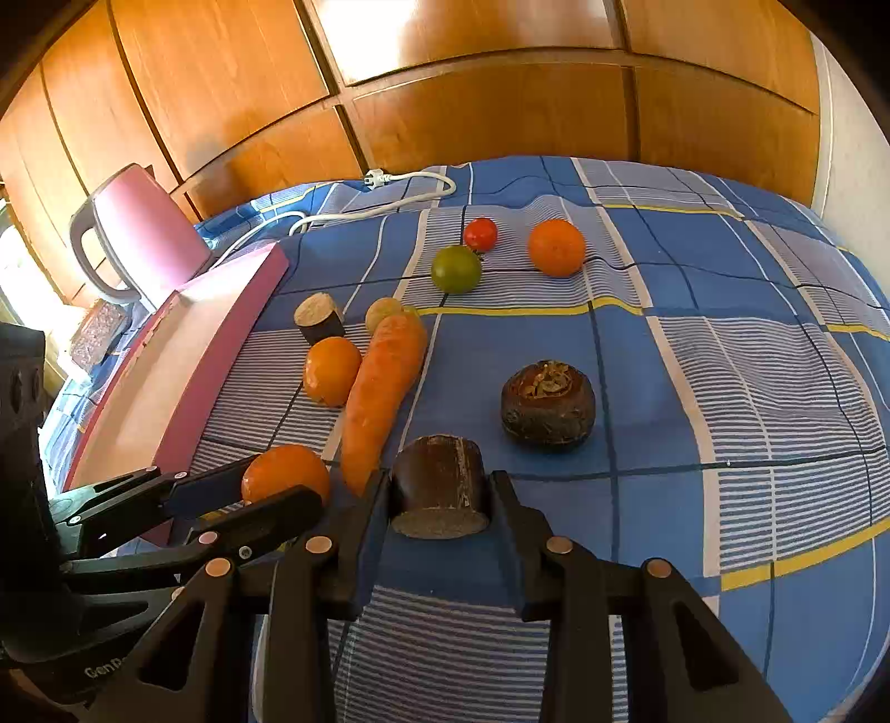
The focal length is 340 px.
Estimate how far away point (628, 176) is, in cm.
28.9
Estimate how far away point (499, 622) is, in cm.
9.7
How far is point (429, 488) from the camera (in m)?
0.10
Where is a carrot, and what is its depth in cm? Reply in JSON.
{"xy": [394, 360], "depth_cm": 16.4}
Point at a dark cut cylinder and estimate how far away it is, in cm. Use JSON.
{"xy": [440, 483], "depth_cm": 10.5}
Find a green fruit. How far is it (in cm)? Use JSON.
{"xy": [455, 272], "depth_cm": 20.8}
